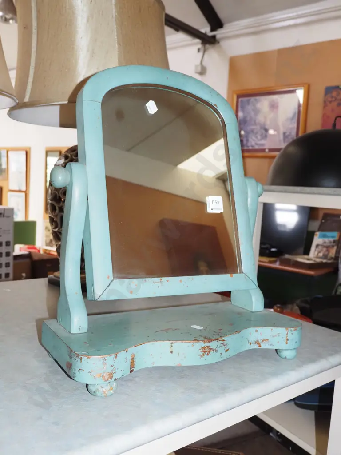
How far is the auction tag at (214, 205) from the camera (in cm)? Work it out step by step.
Edge pixels: (214, 195), (214, 213)
True size ~ 3.7 cm
Size in the image = 213 - 195 = 18 px
Focal length ~ 420 px
Depth = focal length * true size / size in the image = 420 * 3.7 / 18 = 86.3 cm
